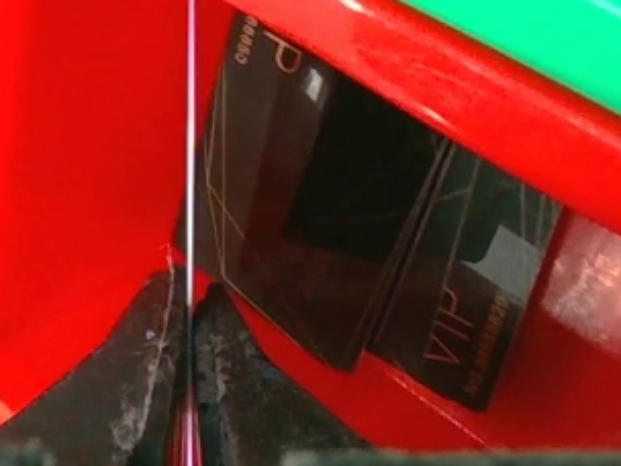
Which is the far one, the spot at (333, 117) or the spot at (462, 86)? the spot at (333, 117)
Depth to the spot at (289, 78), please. about 18.6 centimeters
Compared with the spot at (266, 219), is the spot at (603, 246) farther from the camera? no
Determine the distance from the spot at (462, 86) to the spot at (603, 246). about 8.9 centimeters
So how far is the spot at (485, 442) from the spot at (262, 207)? about 7.2 centimeters
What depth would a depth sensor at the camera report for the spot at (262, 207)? about 20.2 centimeters
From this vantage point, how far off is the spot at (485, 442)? about 20.5 centimeters
